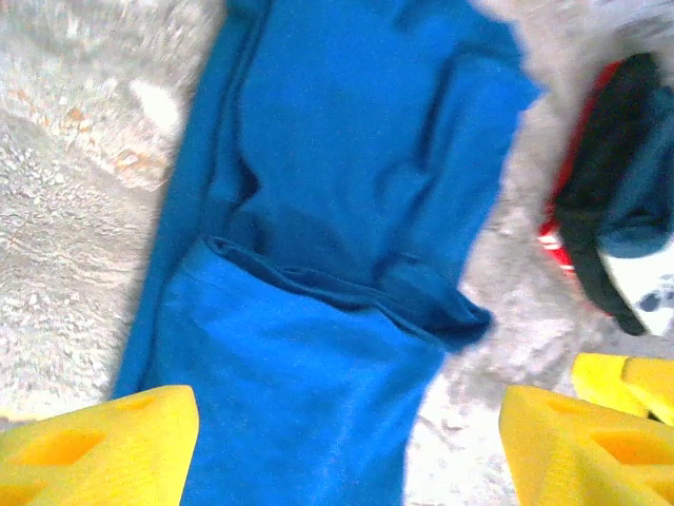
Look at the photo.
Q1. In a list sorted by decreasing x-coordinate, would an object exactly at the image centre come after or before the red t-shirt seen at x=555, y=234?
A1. after

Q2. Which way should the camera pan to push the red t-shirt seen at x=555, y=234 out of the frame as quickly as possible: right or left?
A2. left

